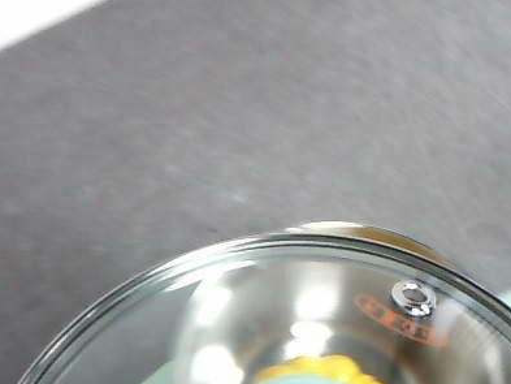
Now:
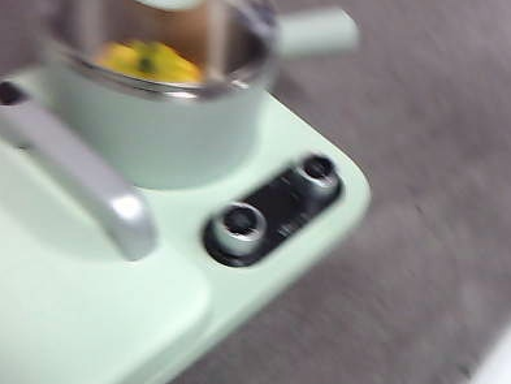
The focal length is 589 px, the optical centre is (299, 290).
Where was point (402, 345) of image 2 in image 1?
out of view
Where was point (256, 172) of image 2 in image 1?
out of view
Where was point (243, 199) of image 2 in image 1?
out of view
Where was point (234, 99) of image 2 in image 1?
out of view
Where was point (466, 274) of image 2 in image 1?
out of view
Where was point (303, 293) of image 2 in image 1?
out of view
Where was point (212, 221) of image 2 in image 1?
out of view
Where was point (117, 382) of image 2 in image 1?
out of view
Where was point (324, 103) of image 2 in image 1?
out of view
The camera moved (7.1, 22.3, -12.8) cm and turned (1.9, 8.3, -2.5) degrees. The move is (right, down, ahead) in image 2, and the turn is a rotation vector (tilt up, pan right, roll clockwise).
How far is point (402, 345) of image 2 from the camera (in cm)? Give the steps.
In image 1: out of view, so can't triangulate
Depth by eye ≈ 46.7 cm
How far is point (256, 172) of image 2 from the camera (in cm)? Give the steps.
In image 1: out of view, so can't triangulate
Depth by eye ≈ 45.4 cm
